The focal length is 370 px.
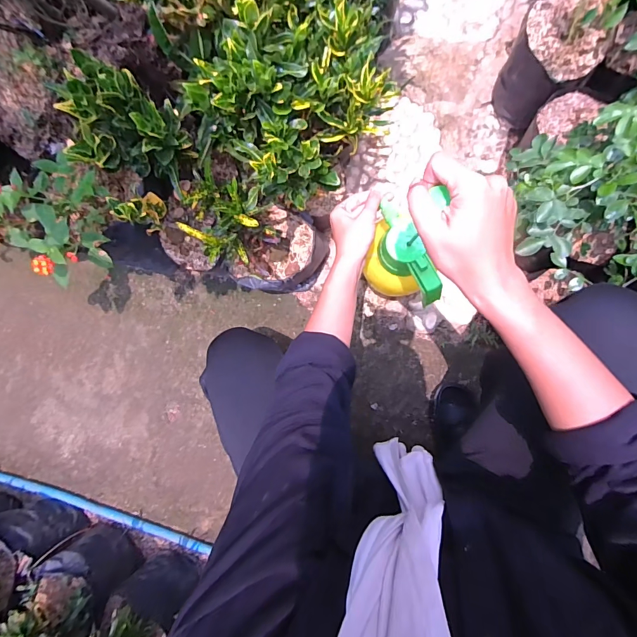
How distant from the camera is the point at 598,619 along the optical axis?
0.227 m

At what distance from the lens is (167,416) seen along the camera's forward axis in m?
0.787

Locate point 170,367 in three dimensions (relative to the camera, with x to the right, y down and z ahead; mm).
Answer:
(-311, 103, 789)

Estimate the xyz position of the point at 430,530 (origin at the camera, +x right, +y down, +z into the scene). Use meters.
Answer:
(0.091, 0.173, 0.301)

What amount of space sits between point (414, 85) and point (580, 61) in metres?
0.288

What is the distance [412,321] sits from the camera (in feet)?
2.435

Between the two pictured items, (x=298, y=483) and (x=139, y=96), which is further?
(x=139, y=96)

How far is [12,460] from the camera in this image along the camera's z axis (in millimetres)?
817

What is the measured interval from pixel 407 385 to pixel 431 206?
0.532 meters

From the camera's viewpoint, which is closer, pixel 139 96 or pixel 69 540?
pixel 139 96

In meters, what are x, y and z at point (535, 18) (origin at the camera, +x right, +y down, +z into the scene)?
(0.364, -0.502, 0.597)

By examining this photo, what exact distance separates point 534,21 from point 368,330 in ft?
1.979

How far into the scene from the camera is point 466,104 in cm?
74.3

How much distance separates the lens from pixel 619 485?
284mm

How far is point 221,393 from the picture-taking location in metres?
0.602

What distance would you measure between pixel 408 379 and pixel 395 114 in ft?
1.810

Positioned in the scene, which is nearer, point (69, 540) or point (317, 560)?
point (317, 560)

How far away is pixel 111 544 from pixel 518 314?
857mm

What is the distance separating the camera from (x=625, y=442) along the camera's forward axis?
274 mm

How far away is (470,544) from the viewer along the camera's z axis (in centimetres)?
30.0

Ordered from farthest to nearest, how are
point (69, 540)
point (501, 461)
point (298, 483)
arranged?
point (69, 540)
point (501, 461)
point (298, 483)

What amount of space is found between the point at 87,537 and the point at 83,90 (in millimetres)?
780

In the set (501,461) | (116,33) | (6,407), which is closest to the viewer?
(501,461)
